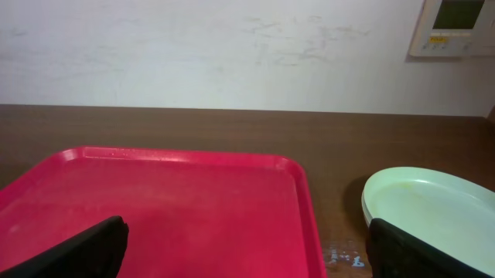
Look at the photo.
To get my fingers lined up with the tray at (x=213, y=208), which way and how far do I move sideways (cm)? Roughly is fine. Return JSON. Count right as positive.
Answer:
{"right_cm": -4}
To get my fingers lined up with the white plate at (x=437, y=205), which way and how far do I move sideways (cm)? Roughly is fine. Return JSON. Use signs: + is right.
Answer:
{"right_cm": 26}
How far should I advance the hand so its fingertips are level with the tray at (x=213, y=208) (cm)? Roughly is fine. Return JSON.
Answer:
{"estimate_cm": 19}
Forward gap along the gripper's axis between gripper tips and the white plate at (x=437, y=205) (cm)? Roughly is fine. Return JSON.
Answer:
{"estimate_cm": 20}
